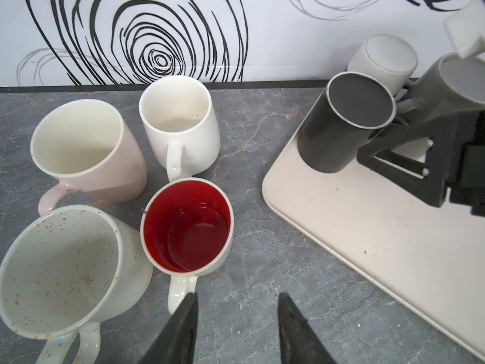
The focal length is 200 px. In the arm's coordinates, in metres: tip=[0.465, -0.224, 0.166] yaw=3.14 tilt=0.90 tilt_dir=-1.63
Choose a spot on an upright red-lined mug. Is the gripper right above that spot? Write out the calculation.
Upright red-lined mug: at (187, 223)
Spot straight below the gripper: (226, 293)
Error right in the picture ≈ -0.051 m
Error up in the picture ≈ 0.074 m
Picture right, in the arm's axes = (cos(yaw), sin(yaw)) = (cos(3.14), sin(3.14)) = (-1.000, 0.002)
Picture up, in the arm's axes = (-sin(yaw), cos(yaw)) = (-0.002, -1.000)
Move = error right × picture right + error up × picture up = -0.051 × (-1.000, 0.002) + 0.074 × (-0.002, -1.000) = (0.051, -0.074) m
Goal = tip + move = (0.465, -0.224) + (0.051, -0.074) = (0.516, -0.298) m
Distance to move = √(0.051² + (-0.074)²) = 0.090 m
Lined up (within 0.02 m)? 0.090 ≥ 0.02, so no
